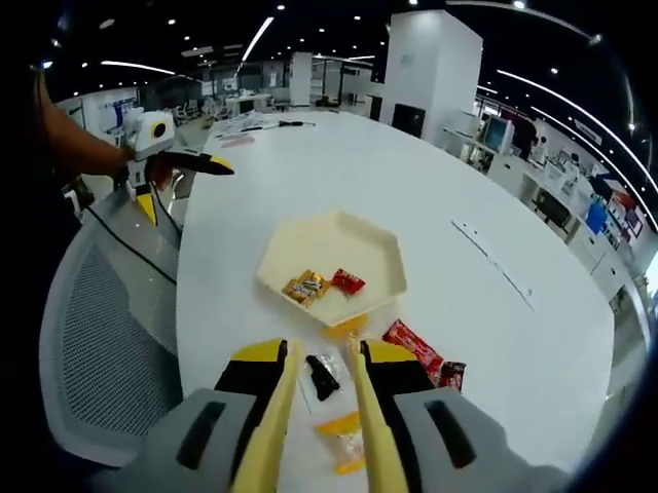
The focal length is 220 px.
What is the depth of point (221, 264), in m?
0.321
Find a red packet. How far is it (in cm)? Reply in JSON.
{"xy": [401, 336], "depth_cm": 23.8}
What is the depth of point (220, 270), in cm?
31.2
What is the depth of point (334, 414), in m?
0.179
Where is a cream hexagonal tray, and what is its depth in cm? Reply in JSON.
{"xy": [325, 243], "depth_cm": 36.7}
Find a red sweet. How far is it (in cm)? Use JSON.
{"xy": [345, 281], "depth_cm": 29.8}
